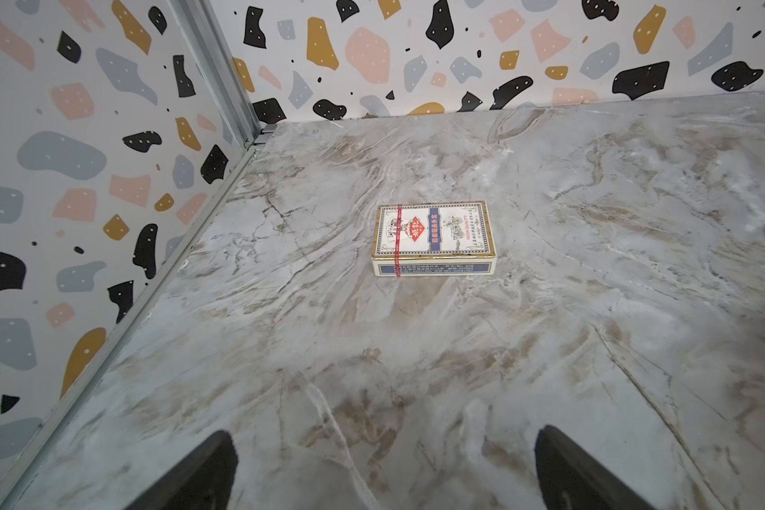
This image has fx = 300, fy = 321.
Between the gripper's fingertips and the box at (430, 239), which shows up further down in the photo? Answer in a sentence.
The gripper's fingertips are further down in the photo.

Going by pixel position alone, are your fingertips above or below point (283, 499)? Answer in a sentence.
In the camera image, the fingertips are above point (283, 499).

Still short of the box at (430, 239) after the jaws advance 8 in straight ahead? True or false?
False.

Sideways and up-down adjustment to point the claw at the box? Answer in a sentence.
To center the box on the tool axis, the gripper moves 1.3 in to the right and 0.2 in up.

